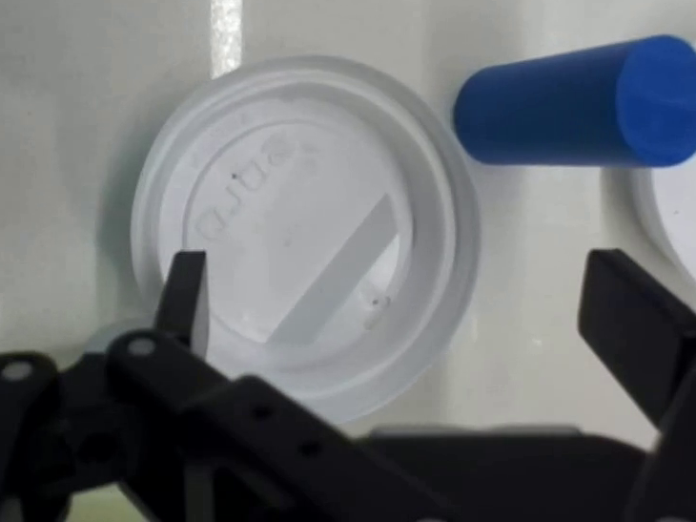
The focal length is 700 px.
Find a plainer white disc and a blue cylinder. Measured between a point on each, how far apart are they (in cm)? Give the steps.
Plainer white disc: at (304, 177), depth ~ 19.1 cm
Blue cylinder: at (604, 105), depth ~ 15.4 cm
Gap in the image plane ~ 6.6 cm
Depth gap = 19.1 - 15.4 = 3.7 cm
Distance = sqrt(gap in the image plane**2 + depth gap**2) = sqrt(6.6**2 + 3.7**2) = 7.6 cm
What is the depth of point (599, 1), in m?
0.222
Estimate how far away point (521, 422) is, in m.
0.219
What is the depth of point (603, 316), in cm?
15.0
